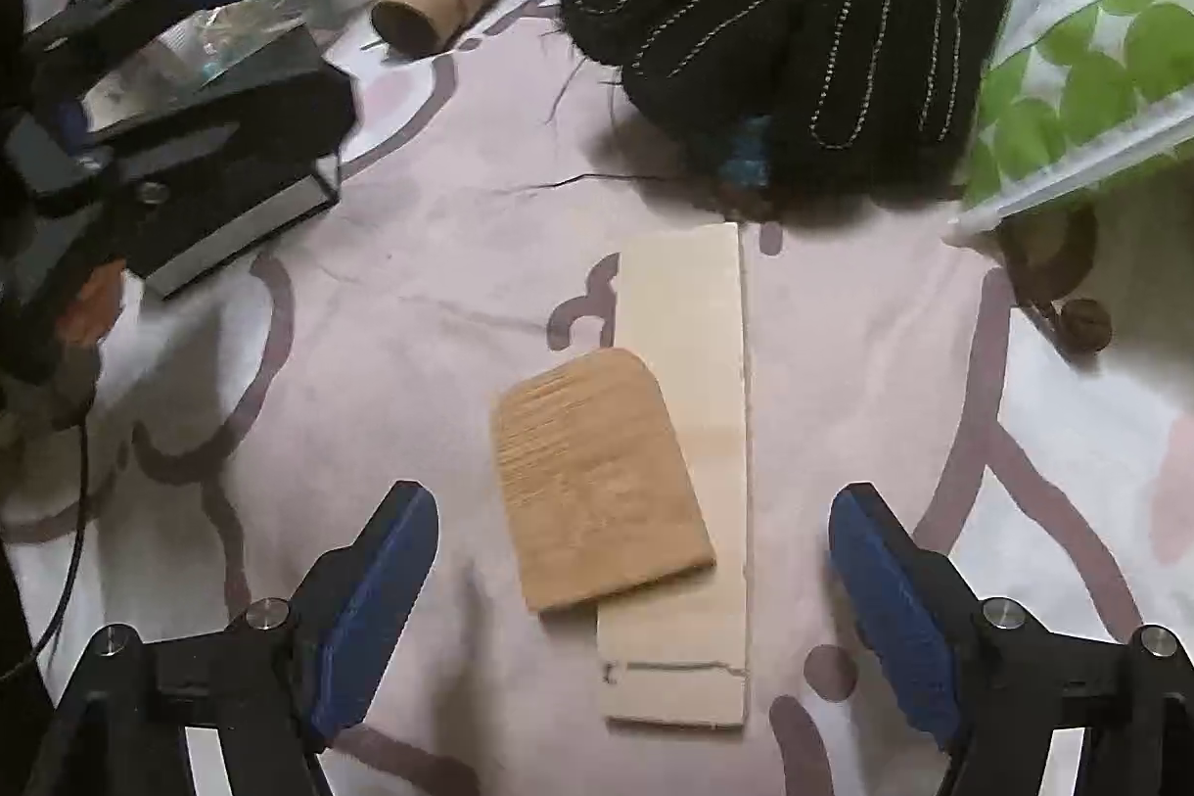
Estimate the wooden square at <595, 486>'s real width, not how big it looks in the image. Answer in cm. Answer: about 4.4 cm
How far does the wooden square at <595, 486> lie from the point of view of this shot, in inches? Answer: about 5.4 in
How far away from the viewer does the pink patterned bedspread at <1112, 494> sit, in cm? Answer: about 11.9 cm
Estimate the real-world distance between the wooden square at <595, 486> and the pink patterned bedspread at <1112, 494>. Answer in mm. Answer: about 137 mm
